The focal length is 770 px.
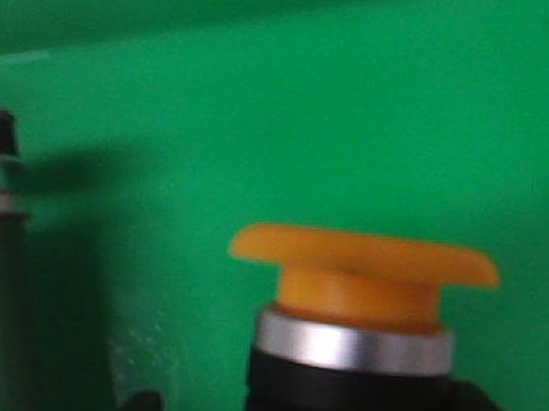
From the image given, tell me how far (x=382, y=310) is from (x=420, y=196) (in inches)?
6.39

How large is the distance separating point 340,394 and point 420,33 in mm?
200

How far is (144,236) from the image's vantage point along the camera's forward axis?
24.8cm

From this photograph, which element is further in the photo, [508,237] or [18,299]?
[508,237]

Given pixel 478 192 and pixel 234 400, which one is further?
pixel 478 192

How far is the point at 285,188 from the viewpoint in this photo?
0.843 ft

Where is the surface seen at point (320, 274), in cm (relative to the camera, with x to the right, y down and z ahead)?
(0.6, 0.9, 10.4)

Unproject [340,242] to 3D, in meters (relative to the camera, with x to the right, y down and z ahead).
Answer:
(0.009, 0.005, 0.101)

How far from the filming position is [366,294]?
0.102 meters

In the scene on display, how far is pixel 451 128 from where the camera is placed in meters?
0.266

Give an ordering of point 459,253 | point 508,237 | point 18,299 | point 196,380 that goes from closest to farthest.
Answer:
point 459,253 < point 18,299 < point 196,380 < point 508,237

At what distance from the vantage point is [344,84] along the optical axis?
0.874ft

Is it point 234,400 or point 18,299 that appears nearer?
point 18,299

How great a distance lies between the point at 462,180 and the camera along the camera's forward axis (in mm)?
263

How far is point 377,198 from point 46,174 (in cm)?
10.7

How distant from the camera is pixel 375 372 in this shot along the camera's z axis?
0.096m

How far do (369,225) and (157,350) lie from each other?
0.261 feet

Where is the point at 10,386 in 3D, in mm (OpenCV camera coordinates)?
(-60, 41, 179)

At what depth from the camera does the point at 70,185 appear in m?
0.248

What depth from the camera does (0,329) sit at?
0.181 meters

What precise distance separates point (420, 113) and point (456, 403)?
6.89 inches

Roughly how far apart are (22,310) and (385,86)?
0.467ft

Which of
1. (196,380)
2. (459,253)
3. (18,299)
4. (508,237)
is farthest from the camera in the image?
(508,237)
